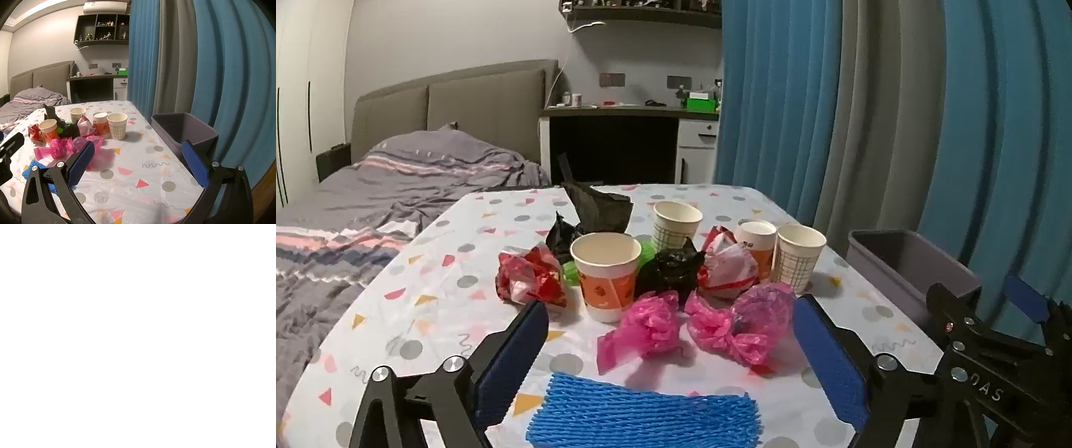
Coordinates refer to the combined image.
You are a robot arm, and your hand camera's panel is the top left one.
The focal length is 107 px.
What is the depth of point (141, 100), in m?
0.972
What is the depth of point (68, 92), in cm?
133.9
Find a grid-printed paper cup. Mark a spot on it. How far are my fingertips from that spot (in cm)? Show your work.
Where the fingertips would meet: pixel (137, 142), depth ≈ 12.9 cm
Grid-printed paper cup: pixel (118, 126), depth ≈ 33.1 cm
Ahead = object depth - fingertip depth = 33.1 - 12.9 = 20.2 cm
Right of the fingertips ≈ -6.0 cm
Down from the fingertips ≈ 0.7 cm
Total distance = √(ahead² + right² + down²) = √(20.2² + (-6.0)² + 0.7²) = 21.1 cm
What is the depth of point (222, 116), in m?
0.308
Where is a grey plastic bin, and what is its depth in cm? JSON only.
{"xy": [186, 127], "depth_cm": 50.8}
